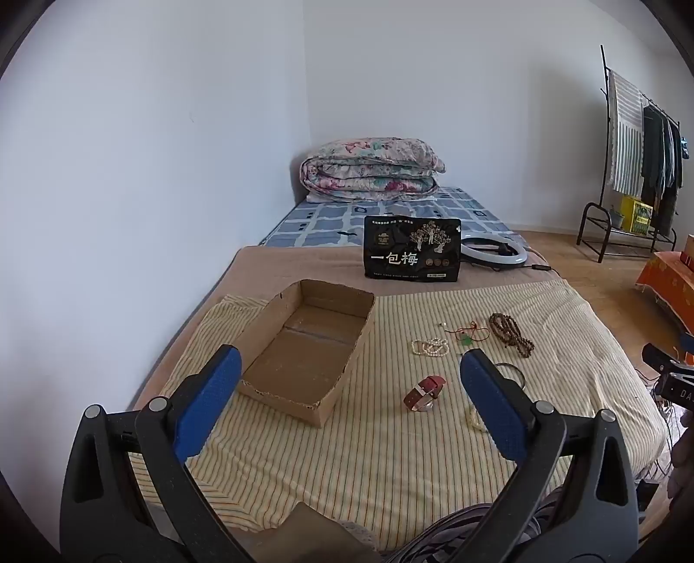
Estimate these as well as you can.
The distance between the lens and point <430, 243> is 24.0 inches.
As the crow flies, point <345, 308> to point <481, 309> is 11.3 inches.
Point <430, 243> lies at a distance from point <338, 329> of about 11.8 inches.
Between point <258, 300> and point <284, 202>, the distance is 30.3 inches.
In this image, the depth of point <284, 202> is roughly 48.2 inches.
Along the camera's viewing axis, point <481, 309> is 20.3 inches out.
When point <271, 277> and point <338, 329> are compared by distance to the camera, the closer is point <338, 329>.
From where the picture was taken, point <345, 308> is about 20.4 inches away.
